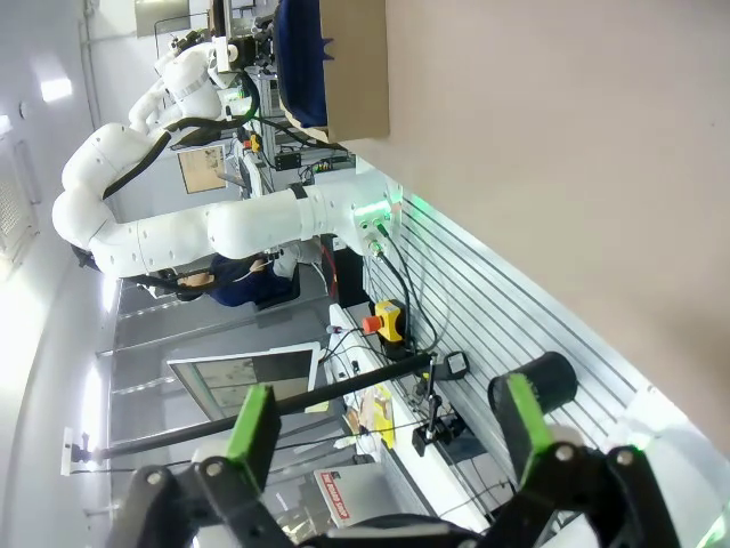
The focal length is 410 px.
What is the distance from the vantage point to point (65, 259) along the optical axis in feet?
10.012

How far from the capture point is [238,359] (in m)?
0.941

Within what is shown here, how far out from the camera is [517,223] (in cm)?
34.4

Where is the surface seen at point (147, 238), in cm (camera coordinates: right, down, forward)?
(-42.4, -8.6, 72.1)

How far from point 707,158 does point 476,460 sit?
72.3cm

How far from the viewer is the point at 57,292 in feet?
9.674

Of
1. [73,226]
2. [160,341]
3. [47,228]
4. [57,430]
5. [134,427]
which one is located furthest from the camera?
[160,341]

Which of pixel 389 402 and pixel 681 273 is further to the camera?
pixel 389 402

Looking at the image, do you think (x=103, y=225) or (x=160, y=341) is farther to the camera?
(x=160, y=341)

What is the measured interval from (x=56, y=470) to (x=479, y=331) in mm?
3020

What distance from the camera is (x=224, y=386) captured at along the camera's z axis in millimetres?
1005

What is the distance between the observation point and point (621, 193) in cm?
23.5

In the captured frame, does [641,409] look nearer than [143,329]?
Yes

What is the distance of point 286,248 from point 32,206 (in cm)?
219.7

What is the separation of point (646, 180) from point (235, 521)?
10.81 inches

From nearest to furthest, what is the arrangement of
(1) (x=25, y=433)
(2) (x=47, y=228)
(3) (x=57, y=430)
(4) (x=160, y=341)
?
(1) (x=25, y=433), (3) (x=57, y=430), (2) (x=47, y=228), (4) (x=160, y=341)

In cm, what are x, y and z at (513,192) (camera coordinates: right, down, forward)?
(13.1, -7.9, 33.9)

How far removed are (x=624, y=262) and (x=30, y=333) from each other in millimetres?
3243

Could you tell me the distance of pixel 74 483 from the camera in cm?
224.4

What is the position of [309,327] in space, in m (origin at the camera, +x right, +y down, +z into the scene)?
(-0.600, 0.489, 4.403)

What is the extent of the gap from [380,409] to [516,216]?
71.1 centimetres

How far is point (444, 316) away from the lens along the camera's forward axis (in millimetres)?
796

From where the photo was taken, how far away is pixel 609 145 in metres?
0.231
